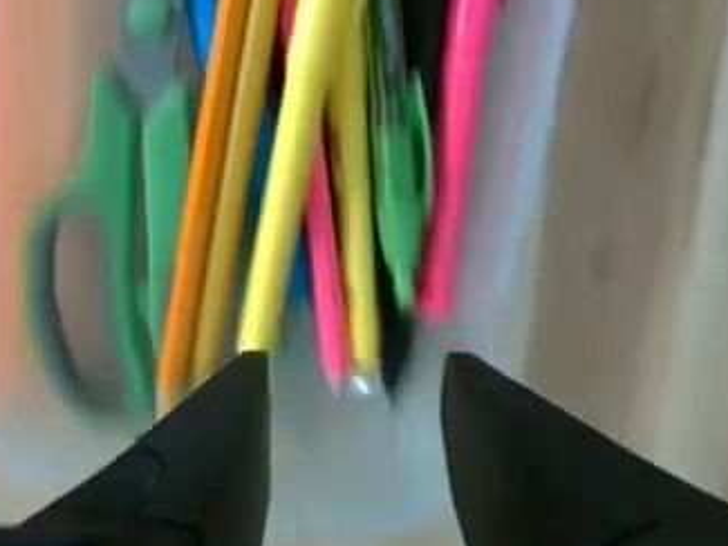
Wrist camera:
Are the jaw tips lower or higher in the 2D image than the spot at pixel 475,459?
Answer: higher
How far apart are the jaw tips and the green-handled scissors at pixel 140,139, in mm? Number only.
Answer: 103
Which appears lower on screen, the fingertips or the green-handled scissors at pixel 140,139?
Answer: the fingertips
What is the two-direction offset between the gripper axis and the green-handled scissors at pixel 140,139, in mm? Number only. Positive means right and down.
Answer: -51, -23
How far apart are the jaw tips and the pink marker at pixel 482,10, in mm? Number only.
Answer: 111
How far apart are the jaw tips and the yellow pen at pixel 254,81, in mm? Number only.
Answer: 93
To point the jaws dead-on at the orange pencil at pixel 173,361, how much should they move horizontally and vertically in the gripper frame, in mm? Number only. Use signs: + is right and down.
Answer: -44, 34
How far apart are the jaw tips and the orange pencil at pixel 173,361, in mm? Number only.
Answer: 94
